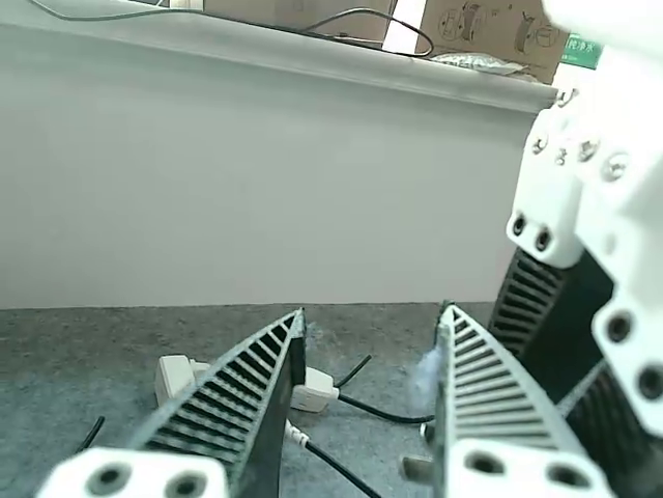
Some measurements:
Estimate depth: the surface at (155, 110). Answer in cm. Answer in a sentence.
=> The depth of the surface at (155, 110) is 56.3 centimeters.
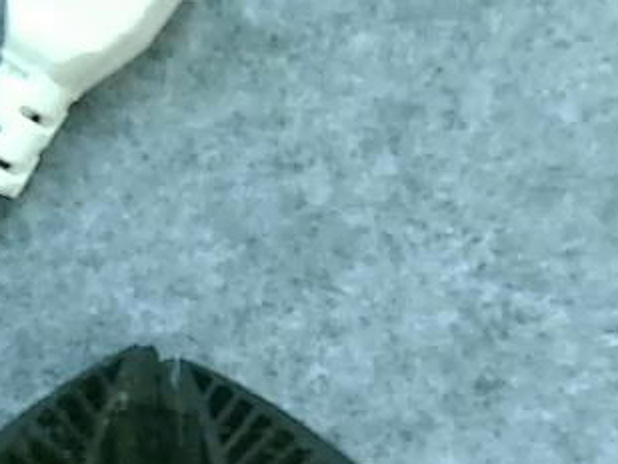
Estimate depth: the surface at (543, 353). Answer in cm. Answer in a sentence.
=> The depth of the surface at (543, 353) is 12.5 centimeters.
